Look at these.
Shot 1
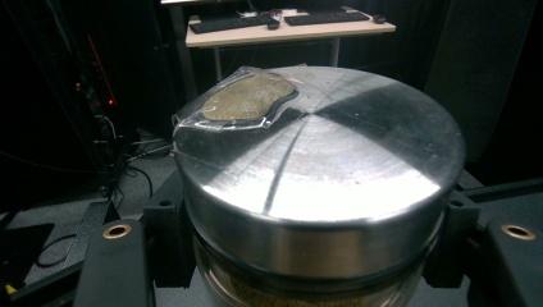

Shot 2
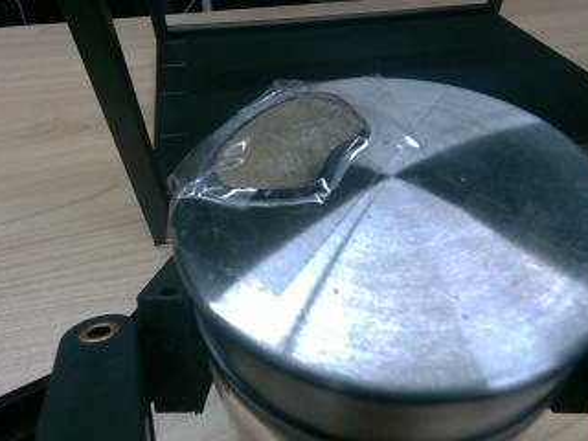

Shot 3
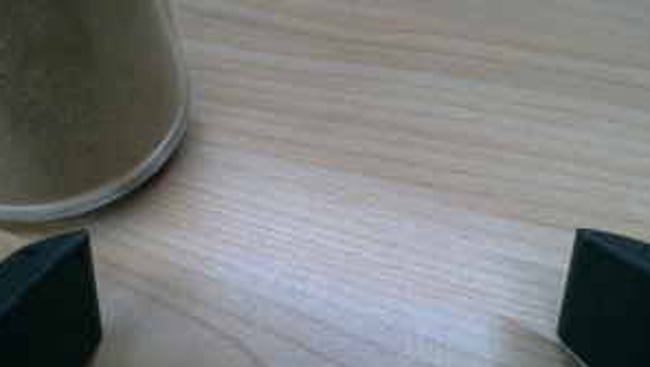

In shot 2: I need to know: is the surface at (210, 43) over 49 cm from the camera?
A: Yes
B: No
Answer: B
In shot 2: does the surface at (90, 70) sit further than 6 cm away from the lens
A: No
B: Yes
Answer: B
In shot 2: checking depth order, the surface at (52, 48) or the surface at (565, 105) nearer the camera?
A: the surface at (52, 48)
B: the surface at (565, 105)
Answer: B
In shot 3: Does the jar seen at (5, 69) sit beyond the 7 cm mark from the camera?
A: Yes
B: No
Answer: A
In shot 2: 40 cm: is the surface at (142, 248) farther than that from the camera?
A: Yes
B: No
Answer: B
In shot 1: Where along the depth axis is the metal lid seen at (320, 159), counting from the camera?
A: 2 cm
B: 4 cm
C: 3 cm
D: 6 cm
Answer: D
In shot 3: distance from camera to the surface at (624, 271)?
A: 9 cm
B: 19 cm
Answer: A
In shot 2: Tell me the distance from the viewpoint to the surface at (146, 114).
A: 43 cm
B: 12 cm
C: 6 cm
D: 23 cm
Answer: D
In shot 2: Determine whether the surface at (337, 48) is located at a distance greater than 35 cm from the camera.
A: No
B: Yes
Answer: A
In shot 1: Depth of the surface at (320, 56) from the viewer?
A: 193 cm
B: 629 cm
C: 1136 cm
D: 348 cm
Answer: A
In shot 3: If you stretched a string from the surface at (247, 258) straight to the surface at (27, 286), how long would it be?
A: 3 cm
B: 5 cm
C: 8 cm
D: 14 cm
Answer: C
